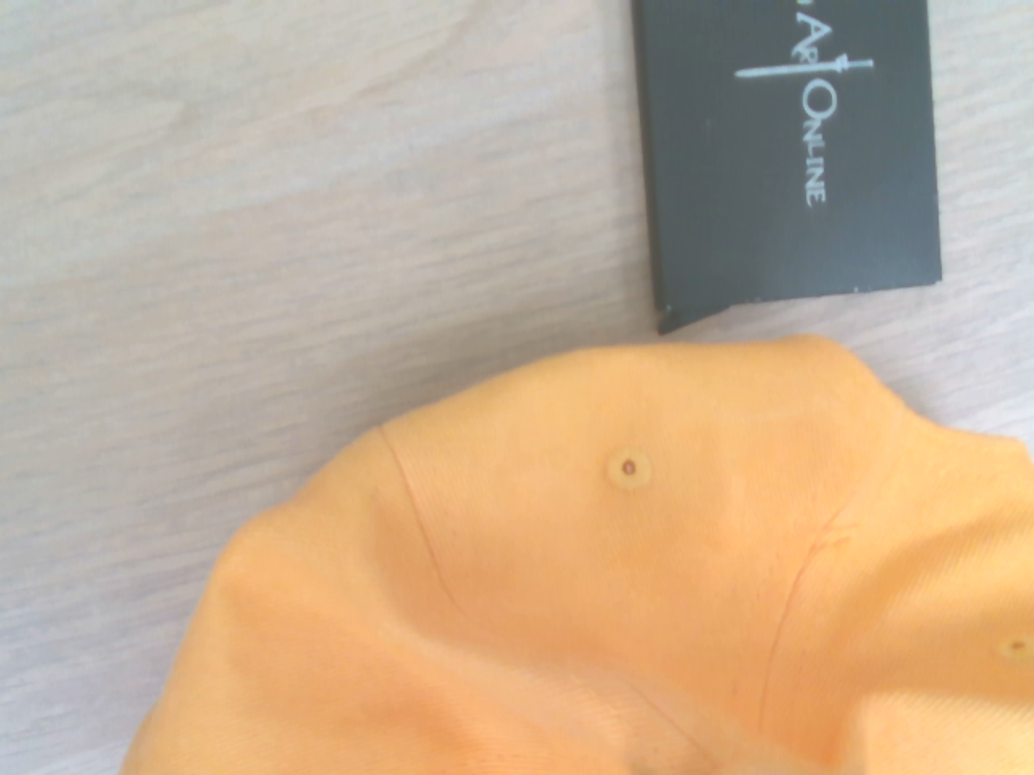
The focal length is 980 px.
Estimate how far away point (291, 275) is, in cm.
20.4
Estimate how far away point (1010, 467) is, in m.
0.187
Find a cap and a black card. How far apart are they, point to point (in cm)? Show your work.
Cap: pixel (647, 583), depth ~ 18.1 cm
Black card: pixel (787, 149), depth ~ 20.0 cm
Difference across the image ~ 9.0 cm
Depth difference = 20.0 - 18.1 = 1.9 cm
Total distance = sqrt(difference across the image**2 + depth difference**2) = sqrt(9.0**2 + 1.9**2) = 9.2 cm
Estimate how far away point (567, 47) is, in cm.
20.2
